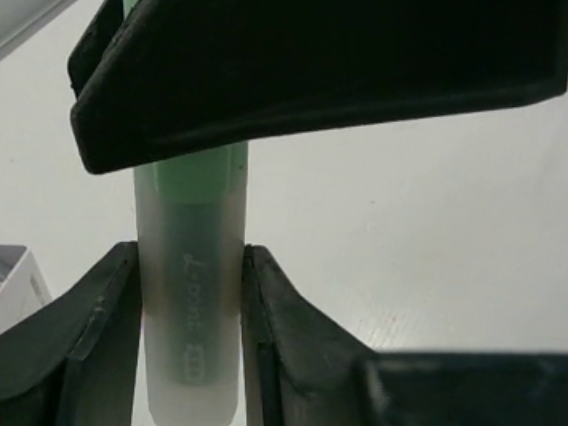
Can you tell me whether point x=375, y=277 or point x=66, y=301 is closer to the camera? point x=66, y=301
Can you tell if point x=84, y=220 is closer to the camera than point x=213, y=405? no
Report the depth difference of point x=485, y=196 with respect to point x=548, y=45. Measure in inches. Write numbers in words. nineteen inches
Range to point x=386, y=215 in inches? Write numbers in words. twenty-two inches
